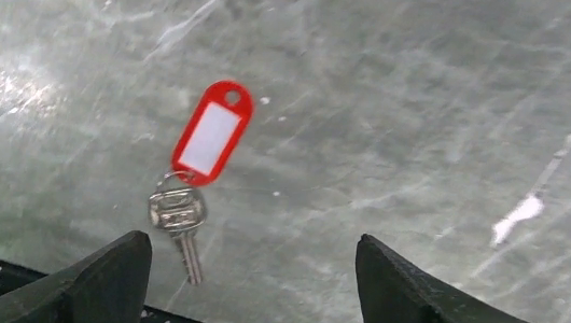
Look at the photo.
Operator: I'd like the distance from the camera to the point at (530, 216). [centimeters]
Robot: 25.1
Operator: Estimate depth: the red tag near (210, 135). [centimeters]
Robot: 19.7
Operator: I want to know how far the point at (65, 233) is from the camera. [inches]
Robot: 8.1
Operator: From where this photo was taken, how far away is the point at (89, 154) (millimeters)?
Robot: 194
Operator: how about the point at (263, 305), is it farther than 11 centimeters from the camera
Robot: yes
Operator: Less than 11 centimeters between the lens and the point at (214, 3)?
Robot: no
